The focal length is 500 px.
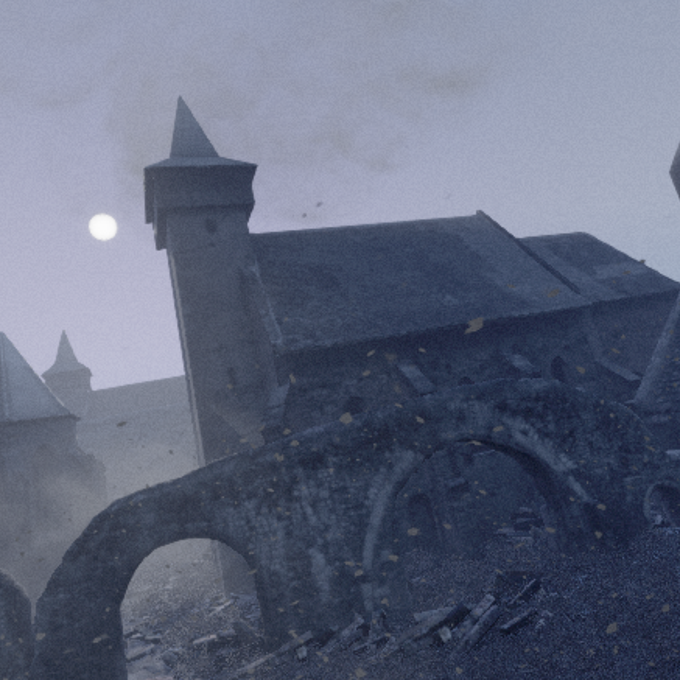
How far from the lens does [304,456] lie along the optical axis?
11.6 metres

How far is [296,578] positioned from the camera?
11062 millimetres

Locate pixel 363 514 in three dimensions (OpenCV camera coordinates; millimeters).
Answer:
(501, 3985, 11775)

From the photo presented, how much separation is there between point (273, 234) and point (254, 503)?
527 inches

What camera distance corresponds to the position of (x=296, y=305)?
58.8 feet

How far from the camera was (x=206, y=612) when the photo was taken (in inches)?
562

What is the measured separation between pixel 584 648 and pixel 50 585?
969 cm

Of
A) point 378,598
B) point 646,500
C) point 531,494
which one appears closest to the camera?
point 378,598

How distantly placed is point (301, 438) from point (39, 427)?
15331mm

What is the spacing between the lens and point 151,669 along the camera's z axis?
1188 centimetres

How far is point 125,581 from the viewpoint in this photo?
10.2 m

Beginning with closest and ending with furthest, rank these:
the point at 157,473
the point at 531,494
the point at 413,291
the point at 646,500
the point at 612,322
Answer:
the point at 646,500
the point at 531,494
the point at 413,291
the point at 612,322
the point at 157,473

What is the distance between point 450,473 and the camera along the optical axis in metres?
15.8

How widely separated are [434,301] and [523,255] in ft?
21.2

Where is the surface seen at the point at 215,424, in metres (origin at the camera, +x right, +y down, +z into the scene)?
(-4.37, 2.88, 17.29)

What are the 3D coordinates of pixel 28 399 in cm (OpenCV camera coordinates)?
(-1393, 260, 2168)

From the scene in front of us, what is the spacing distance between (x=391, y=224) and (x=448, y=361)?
335 inches

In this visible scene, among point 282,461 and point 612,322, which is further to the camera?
point 612,322

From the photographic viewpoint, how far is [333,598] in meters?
11.2

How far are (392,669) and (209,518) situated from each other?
4.56 metres

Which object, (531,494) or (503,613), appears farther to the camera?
(531,494)

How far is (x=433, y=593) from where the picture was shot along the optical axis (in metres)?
11.7

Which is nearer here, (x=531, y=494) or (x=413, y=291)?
(x=531, y=494)
